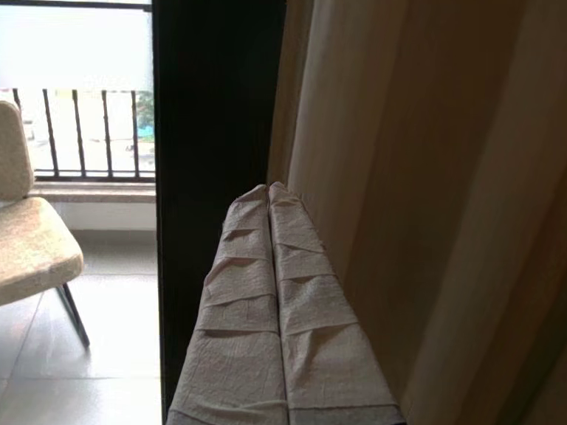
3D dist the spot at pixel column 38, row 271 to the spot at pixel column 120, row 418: 52.4 cm
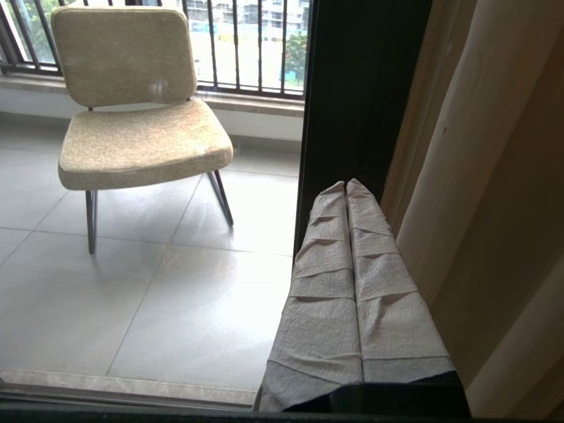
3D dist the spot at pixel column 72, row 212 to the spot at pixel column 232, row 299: 87.3 cm
